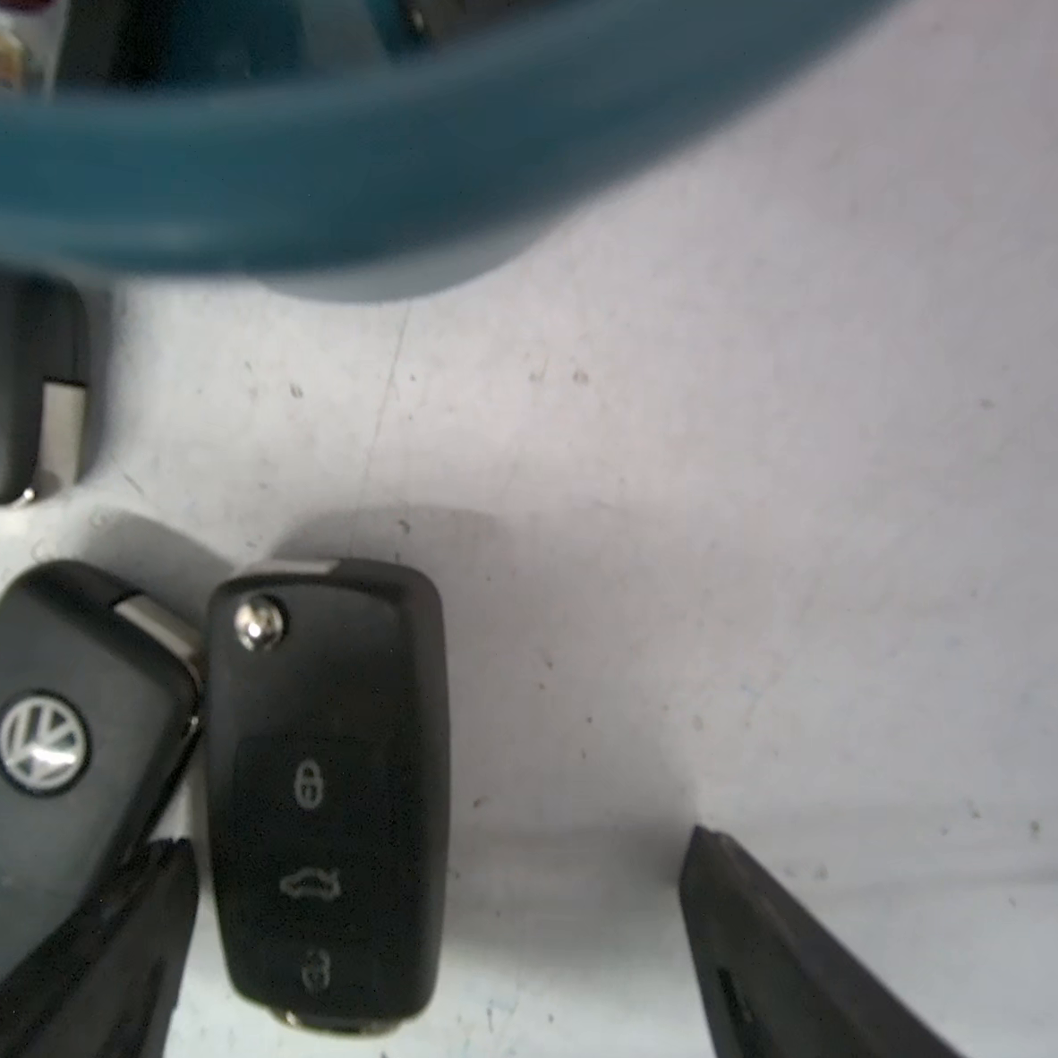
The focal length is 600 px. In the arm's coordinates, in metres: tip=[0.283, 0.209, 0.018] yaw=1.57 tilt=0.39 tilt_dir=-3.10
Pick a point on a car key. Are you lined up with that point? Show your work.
Car key: pixel (328, 791)
Spot straight below the gripper: (444, 873)
Gap right in the image ≈ -0.015 m
Gap up in the image ≈ 0.019 m
Image right, in the arm's axes = (cos(yaw), sin(yaw)) = (cos(1.57), sin(1.57)) = (0.001, 1.000)
Image up, in the arm's axes = (-sin(yaw), cos(yaw)) = (-1.000, 0.001)
Move = gap right · image right + gap up · image up = -0.015 · (0.001, 1.000) + 0.019 · (-1.000, 0.001) = (-0.019, -0.015) m
New position = tip + move = (0.283, 0.209) + (-0.019, -0.015) = (0.264, 0.194) m
Length of the move = √((-0.019)² + (-0.015)²) = 0.024 m
Lined up (within 0.02 m)? 0.024 ≥ 0.02, so no
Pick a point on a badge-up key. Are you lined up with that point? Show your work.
Badge-up key: pixel (26, 784)
Spot straight below the gripper: (444, 873)
Gap right in the image ≈ -0.057 m
Gap up in the image ≈ 0.018 m
Image right, in the arm's axes = (cos(yaw), sin(yaw)) = (cos(1.57), sin(1.57)) = (0.001, 1.000)
Image up, in the arm's axes = (-sin(yaw), cos(yaw)) = (-1.000, 0.001)
Move = gap right · image right + gap up · image up = -0.057 · (0.001, 1.000) + 0.018 · (-1.000, 0.001) = (-0.018, -0.057) m
New position = tip + move = (0.283, 0.209) + (-0.018, -0.057) = (0.265, 0.152) m
Length of the move = √((-0.018)² + (-0.057)²) = 0.060 m
Lined up (within 0.02 m)? 0.060 ≥ 0.02, so no
